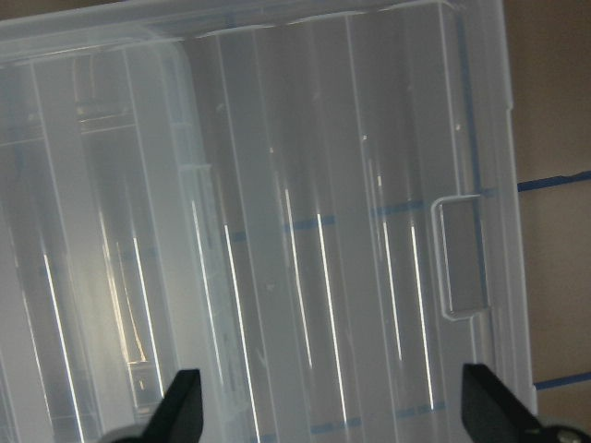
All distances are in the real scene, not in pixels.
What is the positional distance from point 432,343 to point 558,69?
1.115 ft

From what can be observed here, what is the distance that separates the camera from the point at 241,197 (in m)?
0.471

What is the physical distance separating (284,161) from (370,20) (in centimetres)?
17.7

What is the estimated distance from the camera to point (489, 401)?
12.4cm

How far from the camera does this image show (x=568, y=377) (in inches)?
19.99

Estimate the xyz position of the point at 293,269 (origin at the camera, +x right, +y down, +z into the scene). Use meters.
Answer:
(-0.009, 0.057, 0.481)

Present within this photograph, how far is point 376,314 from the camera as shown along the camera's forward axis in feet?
1.609

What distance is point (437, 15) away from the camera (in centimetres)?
46.2

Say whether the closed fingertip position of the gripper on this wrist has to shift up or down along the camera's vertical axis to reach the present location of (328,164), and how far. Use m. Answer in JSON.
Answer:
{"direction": "up", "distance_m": 0.120}

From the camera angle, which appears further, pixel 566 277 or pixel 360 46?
pixel 566 277

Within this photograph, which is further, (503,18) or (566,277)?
(566,277)

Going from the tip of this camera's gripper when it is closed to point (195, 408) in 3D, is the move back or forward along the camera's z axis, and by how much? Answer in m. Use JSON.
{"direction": "back", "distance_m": 0.021}

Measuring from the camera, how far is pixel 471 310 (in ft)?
1.623

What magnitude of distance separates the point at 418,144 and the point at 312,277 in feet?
0.624

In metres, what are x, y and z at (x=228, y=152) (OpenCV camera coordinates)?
(-0.079, -0.072, 0.465)

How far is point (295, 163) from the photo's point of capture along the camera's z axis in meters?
0.471

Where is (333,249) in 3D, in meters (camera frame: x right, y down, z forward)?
(0.037, 0.035, 0.481)

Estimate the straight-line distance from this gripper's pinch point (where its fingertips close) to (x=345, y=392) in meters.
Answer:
0.369

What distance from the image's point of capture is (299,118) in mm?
466

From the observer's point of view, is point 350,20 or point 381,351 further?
point 381,351

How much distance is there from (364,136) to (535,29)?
0.222m

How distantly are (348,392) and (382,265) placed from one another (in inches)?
6.11

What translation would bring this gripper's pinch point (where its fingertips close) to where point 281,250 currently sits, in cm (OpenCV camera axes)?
(-3.3, -2.4, 31.9)

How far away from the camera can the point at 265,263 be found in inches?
18.85
